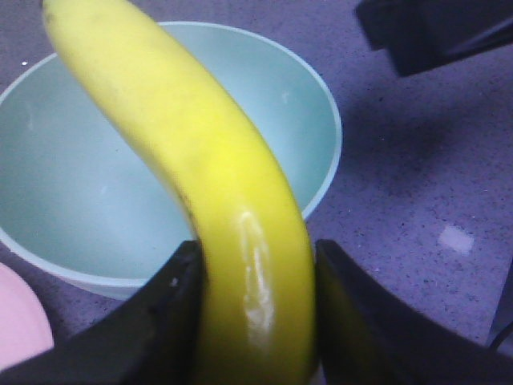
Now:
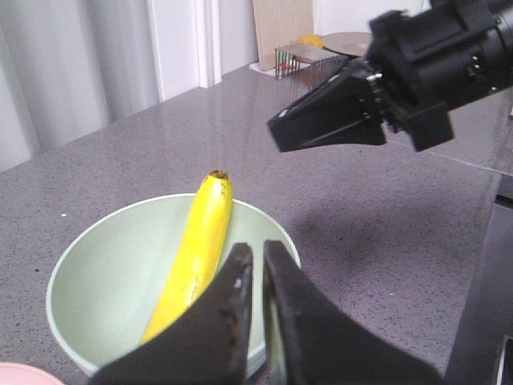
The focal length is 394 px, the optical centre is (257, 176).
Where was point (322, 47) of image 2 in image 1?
out of view
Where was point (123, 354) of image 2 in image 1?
[98, 235]
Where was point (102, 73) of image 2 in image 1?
out of view
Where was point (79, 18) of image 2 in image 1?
out of view
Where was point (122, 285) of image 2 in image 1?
[95, 151]
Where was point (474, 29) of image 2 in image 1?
moved
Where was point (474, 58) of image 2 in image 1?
moved
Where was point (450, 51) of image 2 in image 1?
moved
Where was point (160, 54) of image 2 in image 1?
out of view
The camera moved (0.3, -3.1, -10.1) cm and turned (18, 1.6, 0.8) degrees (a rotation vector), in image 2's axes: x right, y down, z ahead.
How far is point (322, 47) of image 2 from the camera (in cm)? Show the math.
Same point in image 1: out of view, so can't triangulate
Depth by eye ≈ 104.1 cm
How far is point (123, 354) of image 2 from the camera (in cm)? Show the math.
Same point in image 1: (98, 235)
Lens distortion: small
Corrected for the turn = (98, 235) rotated by (-18, -1.6, -0.8) degrees = (69, 377)
Disparity in x = 69 − 123 = -54 px
Pixels from centre = 69 − 257 = -188 px
Depth = (focal length × move right − pixels from centre × move ahead) / disparity = (394 × 0.3 − (-188) × (-10.1)) / (-54) = (118.2 − 1898.8) / (-54) = -1780.6 / (-54) = 33.0 cm
